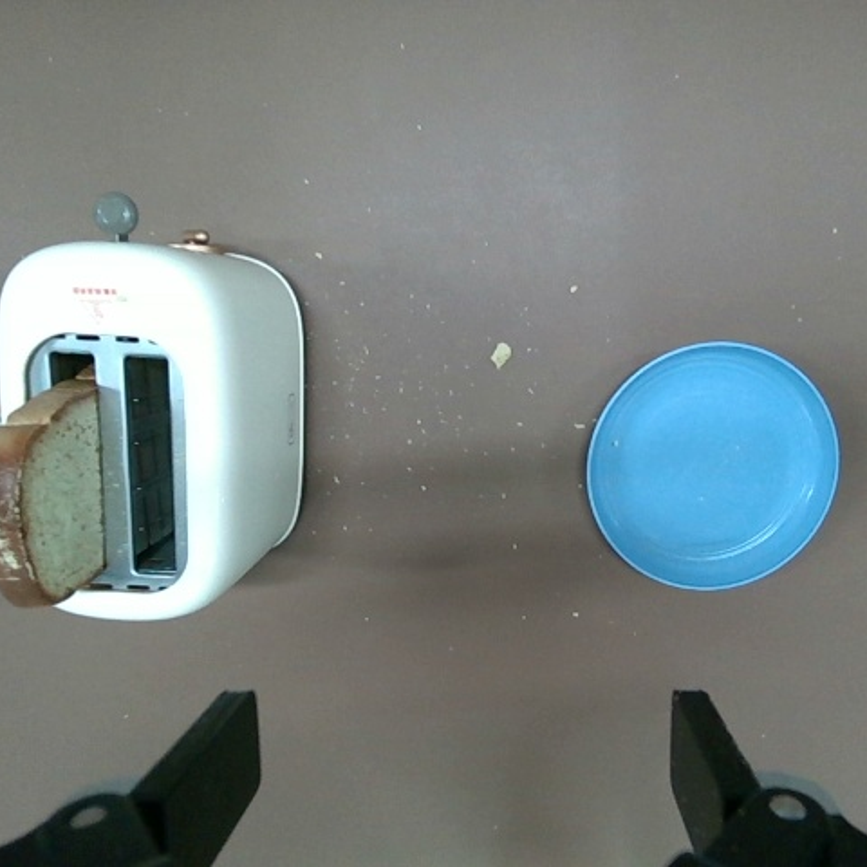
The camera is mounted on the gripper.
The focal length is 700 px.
The arm's lateral step to align the jaws with the slice @ column 38, row 474 is 222 mm to the left.
Distance from the fingertips to the blue plate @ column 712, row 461: 437 mm.
Along where the gripper points, the separation between its tips and the toaster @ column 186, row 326 is 230 mm.
Moving straight along its axis, the tool tip reaches the level of the slice @ column 38, row 474 after 179 mm.
With the gripper as reference, the toaster sits to the left.
On the wrist cam picture, the slice @ column 38, row 474 is away from where the fingers aim, vertically, by 31 mm up.
